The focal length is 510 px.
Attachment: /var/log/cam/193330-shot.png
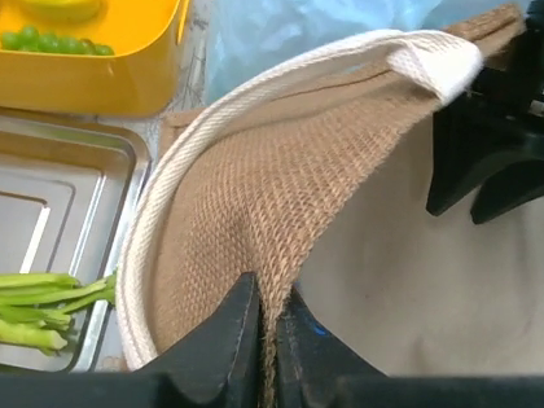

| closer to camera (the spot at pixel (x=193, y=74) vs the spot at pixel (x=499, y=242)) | spot at pixel (x=499, y=242) |
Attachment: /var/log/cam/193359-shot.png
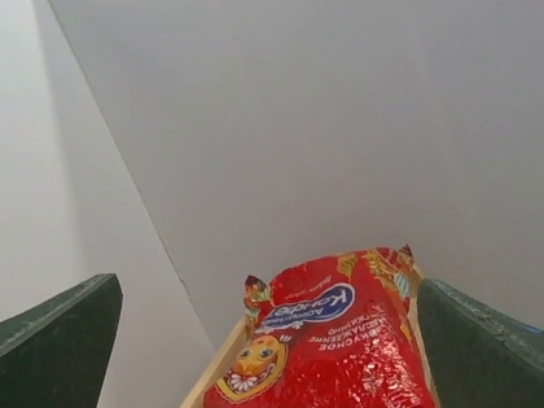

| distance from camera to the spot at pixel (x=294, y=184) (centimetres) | 62.1 |
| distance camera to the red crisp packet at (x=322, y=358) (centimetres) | 40.5 |
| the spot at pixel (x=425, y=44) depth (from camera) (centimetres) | 54.3 |
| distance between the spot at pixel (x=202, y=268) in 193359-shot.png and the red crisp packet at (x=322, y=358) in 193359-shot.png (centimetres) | 31.2 |
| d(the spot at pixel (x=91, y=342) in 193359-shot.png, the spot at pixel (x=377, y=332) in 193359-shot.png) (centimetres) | 31.8 |
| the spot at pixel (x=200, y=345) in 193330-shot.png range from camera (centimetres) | 9.1 |
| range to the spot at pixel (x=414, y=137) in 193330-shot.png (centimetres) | 38.1 |
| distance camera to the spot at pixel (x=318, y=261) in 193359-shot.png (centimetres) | 54.3 |
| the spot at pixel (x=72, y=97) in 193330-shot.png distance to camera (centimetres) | 48.0 |
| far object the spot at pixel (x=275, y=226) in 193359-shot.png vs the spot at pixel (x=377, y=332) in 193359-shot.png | spot at pixel (x=275, y=226) in 193359-shot.png |
